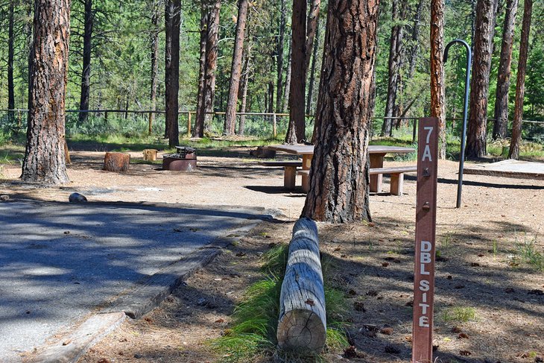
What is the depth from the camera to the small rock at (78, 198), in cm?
905.5
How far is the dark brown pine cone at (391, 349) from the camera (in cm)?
380.9
